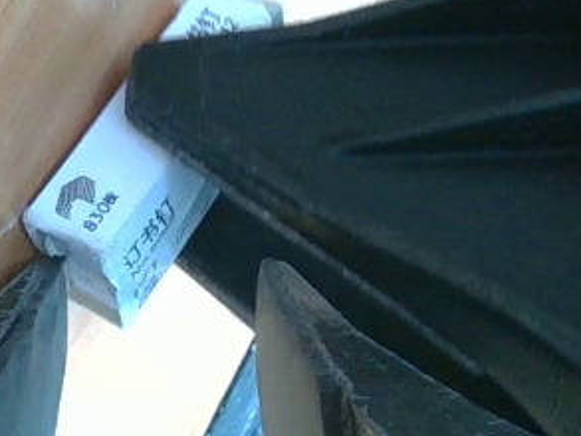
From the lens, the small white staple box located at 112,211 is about 13 centimetres away.
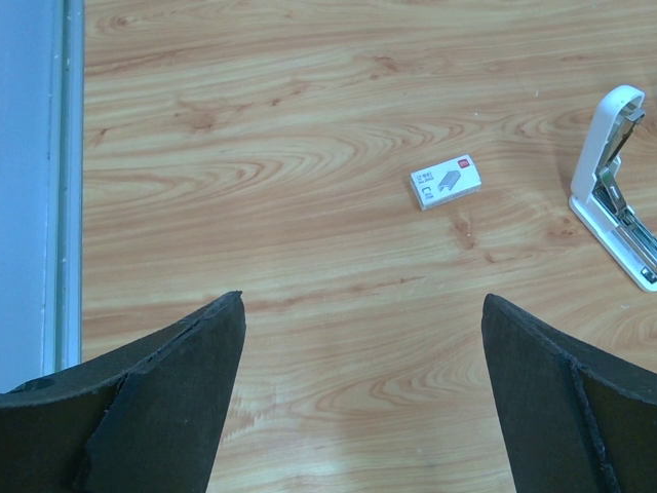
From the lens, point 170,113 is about 42 centimetres away.
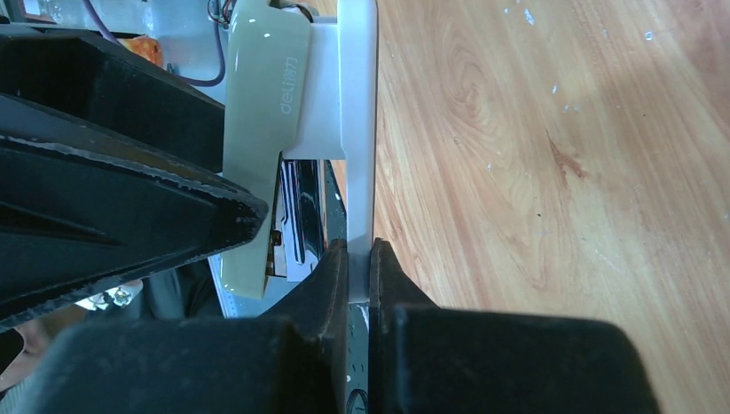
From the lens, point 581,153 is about 18 centimetres away.
